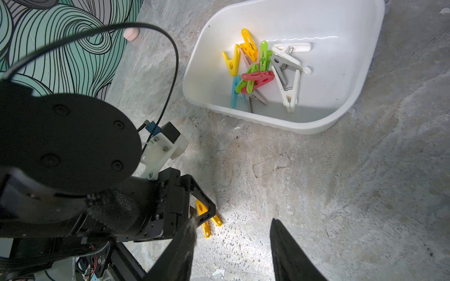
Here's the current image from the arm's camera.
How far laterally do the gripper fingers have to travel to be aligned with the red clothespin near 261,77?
right by 5 centimetres

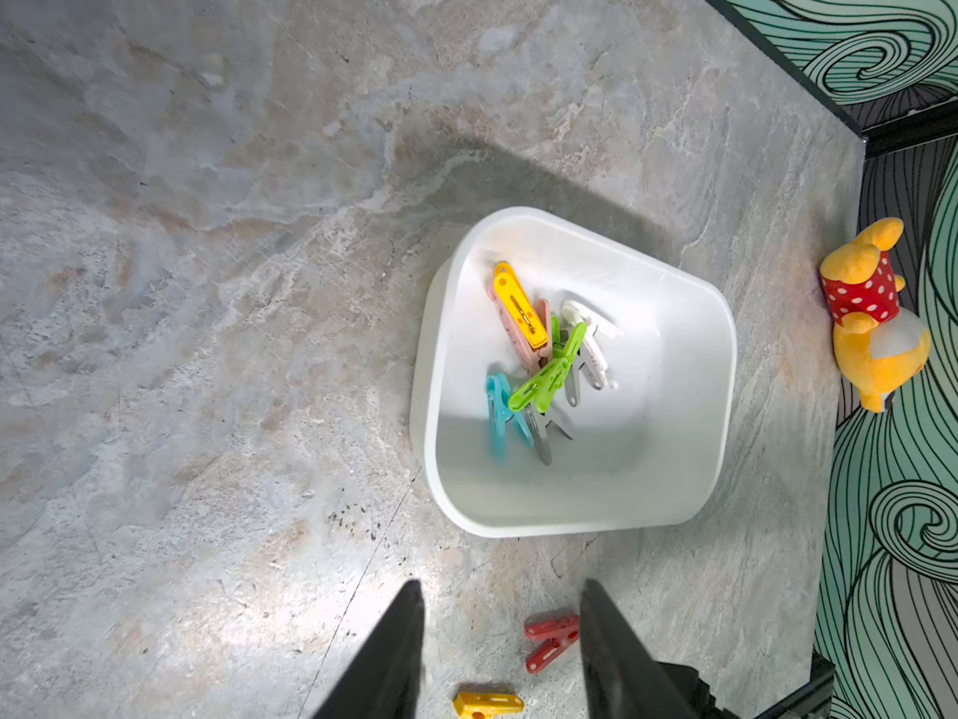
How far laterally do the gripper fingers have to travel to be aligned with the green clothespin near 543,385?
right by 3 centimetres

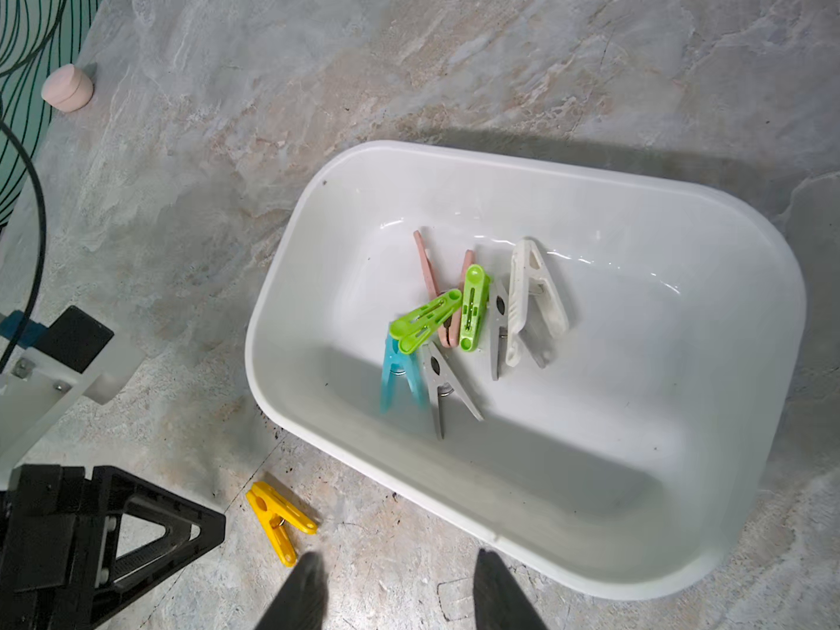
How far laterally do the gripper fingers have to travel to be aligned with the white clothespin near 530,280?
right by 8 centimetres

